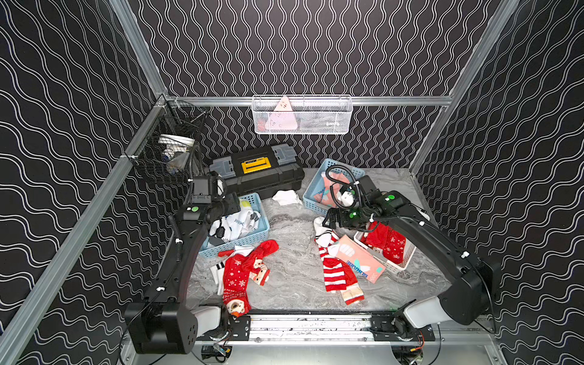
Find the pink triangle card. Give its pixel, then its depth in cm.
(283, 118), 88.2 cm
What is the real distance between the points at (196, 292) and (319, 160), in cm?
84.0
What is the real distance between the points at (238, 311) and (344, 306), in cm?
37.0
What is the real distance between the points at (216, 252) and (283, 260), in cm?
26.4
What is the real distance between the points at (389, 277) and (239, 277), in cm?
57.1
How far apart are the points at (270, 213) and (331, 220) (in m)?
0.414
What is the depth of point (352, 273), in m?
0.877
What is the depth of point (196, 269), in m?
0.891
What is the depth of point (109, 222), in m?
0.675
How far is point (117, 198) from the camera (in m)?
0.703
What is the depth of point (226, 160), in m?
1.013
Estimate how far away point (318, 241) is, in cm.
91.2
